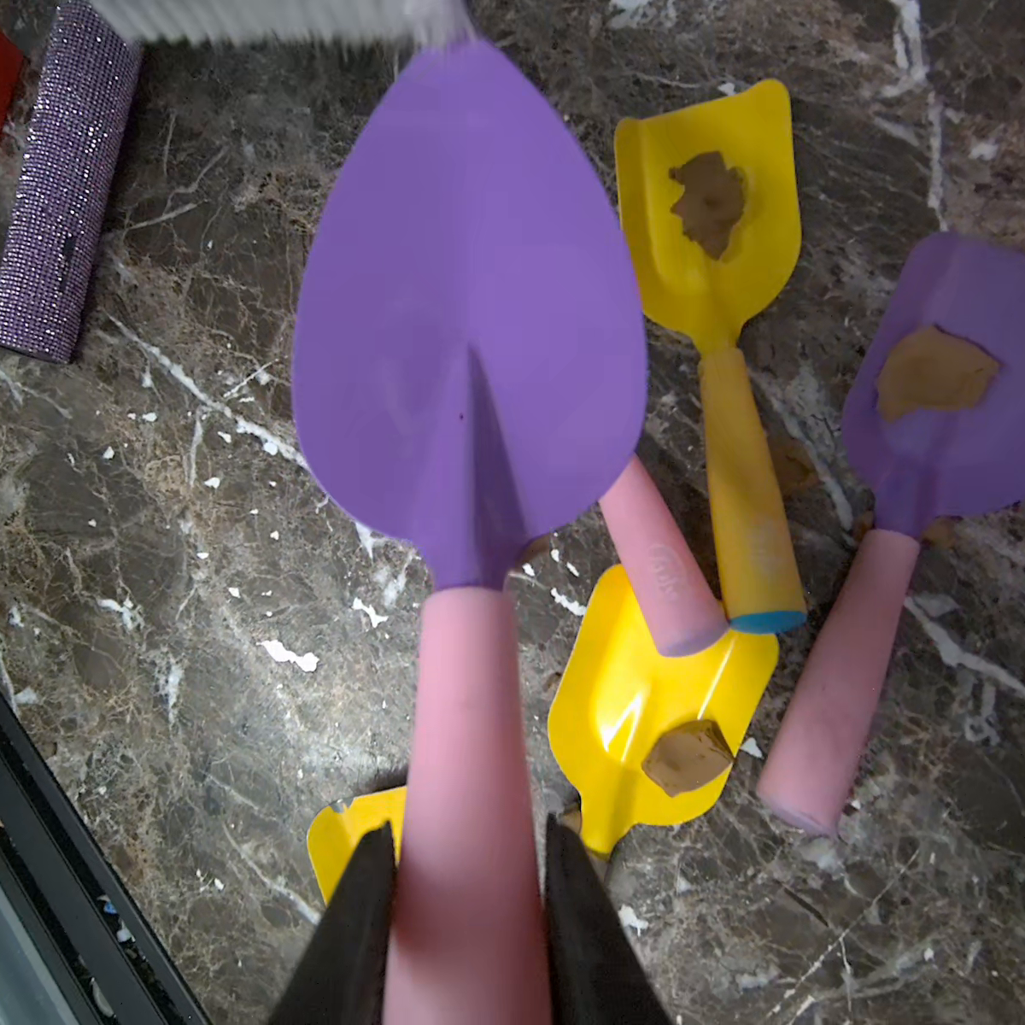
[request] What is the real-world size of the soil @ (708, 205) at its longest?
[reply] 4.2 cm
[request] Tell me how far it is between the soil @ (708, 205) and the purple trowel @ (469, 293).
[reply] 18.4 cm
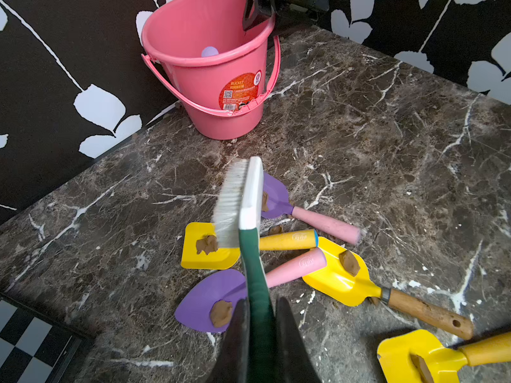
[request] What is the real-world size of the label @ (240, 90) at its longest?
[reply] 8.0 cm
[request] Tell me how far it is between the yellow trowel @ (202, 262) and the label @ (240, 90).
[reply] 25.9 cm
